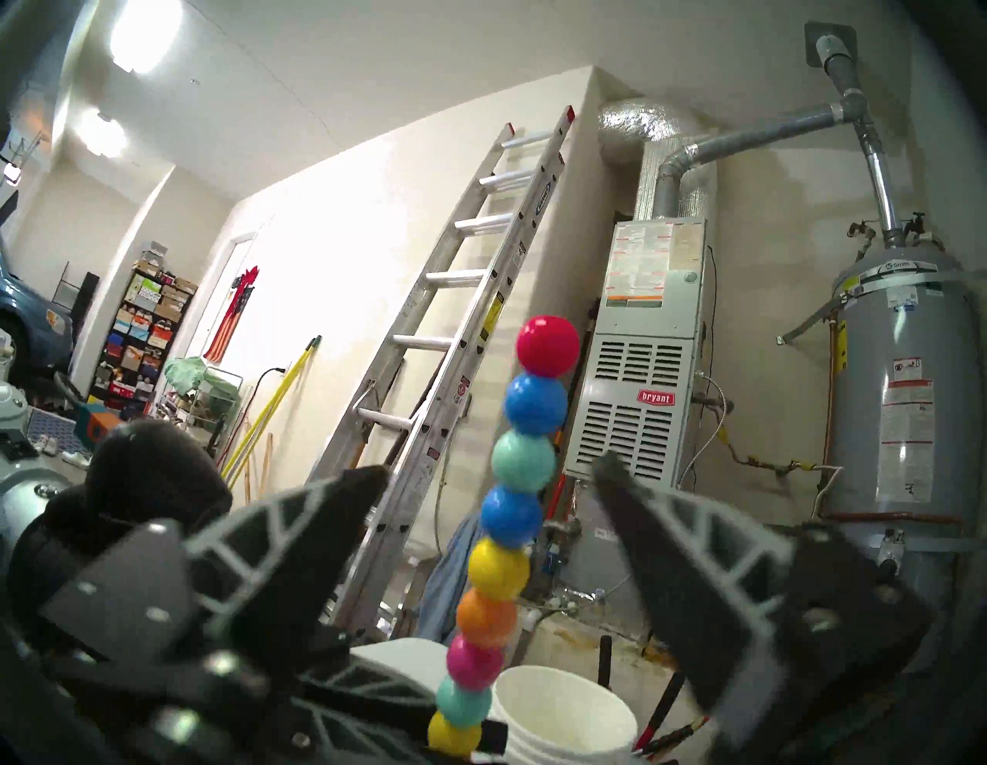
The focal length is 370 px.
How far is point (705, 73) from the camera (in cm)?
168.4
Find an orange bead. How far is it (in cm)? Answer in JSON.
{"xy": [484, 620], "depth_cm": 9.4}
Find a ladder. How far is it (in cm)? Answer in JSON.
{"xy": [430, 426], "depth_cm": 112.4}
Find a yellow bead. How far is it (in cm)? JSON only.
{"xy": [498, 569], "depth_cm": 9.5}
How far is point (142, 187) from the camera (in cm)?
433.1
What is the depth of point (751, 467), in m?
1.550
